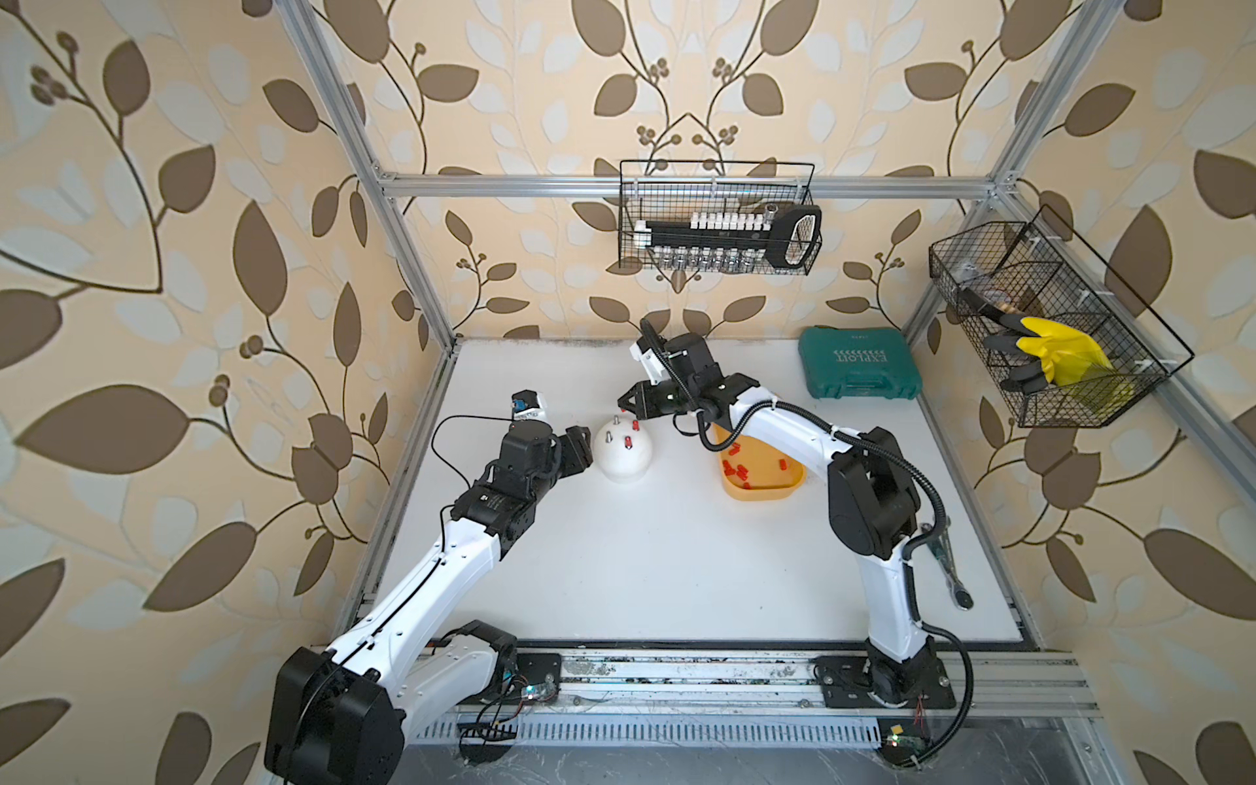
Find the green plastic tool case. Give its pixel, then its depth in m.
(839, 362), 1.125 m
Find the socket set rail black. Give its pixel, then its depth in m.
(788, 237), 0.856 m
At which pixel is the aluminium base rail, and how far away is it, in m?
(599, 698), 0.737 m
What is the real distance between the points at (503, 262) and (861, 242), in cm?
79.4
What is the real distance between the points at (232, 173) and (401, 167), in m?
0.340
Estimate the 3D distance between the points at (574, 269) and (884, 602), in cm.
87.3
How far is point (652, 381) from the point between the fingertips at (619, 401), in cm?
11.2
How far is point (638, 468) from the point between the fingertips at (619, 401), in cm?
13.4
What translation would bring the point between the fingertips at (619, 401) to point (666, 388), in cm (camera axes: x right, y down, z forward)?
8.6, -2.5, -10.3
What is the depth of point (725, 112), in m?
0.852
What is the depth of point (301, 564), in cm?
76.4
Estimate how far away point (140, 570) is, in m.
0.525
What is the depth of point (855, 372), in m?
1.104
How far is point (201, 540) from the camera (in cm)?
59.2
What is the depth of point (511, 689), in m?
0.725
